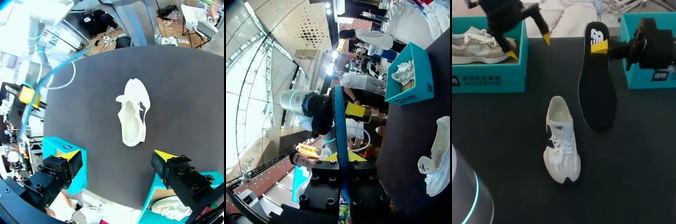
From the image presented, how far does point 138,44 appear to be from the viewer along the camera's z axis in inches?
30.42

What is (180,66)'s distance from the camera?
1.186 ft

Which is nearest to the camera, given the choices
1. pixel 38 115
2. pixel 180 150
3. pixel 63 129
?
pixel 180 150

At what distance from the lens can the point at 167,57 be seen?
0.394m

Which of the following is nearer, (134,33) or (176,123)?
(176,123)

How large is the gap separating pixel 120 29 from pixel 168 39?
114.1cm

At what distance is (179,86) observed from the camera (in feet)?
1.184

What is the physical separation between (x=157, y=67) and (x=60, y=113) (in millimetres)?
728

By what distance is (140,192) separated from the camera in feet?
1.240

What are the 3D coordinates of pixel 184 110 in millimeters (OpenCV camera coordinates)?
(313, -7, 344)

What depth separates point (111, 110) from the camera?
50.6 cm

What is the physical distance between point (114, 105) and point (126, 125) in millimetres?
156

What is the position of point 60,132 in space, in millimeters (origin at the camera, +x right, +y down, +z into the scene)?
(-410, 161, 695)

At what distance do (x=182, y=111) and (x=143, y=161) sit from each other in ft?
0.937

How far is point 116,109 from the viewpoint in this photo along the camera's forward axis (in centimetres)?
49.3

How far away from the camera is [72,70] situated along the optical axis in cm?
70.8

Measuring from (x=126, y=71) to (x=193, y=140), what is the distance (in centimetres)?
47.1

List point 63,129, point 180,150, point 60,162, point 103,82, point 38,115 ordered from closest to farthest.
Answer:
point 60,162 → point 180,150 → point 103,82 → point 63,129 → point 38,115

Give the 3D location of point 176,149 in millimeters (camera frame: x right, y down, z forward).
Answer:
(277, 163, 341)

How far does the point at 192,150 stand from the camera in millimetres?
302

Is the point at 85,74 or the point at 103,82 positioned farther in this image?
the point at 85,74

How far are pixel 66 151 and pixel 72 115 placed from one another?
0.255 metres

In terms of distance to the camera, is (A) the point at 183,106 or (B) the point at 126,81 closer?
(A) the point at 183,106
